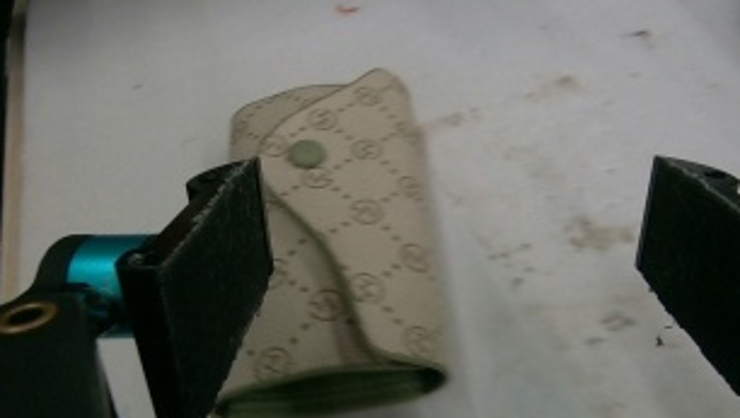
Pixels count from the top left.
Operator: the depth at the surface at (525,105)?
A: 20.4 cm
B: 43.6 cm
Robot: A
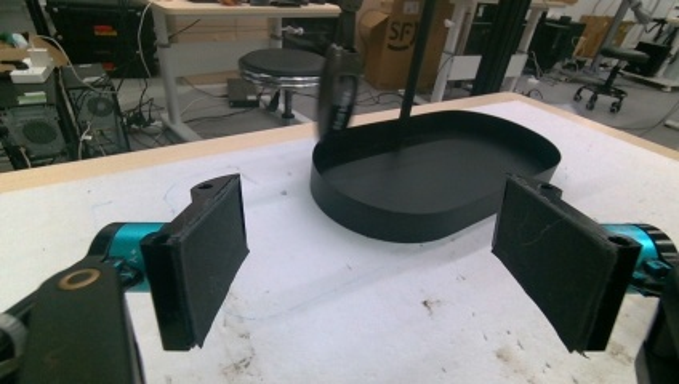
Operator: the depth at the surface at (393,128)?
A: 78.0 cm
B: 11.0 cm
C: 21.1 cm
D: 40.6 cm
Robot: D
